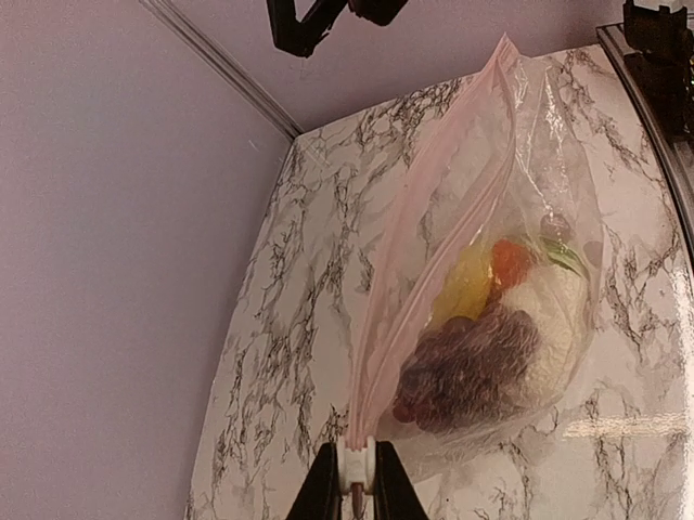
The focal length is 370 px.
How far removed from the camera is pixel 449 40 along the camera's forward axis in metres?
0.57

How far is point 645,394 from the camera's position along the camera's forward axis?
25.0cm

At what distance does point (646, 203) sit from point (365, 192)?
0.43 meters

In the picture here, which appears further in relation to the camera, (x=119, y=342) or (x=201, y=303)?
(x=201, y=303)

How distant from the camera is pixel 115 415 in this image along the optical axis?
18.31 inches

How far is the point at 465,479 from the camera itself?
0.32m

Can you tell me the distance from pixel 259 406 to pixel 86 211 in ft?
1.36

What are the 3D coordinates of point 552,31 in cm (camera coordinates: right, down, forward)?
(35.9, -42.5, 49.9)

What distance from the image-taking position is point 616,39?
0.43 meters

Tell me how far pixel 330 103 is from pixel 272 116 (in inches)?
5.71

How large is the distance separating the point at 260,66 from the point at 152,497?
2.911 ft

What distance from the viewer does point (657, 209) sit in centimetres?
31.1

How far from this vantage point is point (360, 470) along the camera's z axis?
0.257 ft

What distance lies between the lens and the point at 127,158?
0.54 meters

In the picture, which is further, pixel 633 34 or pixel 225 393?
pixel 225 393

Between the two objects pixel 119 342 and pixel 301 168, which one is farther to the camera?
pixel 301 168

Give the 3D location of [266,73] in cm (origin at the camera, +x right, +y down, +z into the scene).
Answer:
(-19.8, -43.9, 73.3)
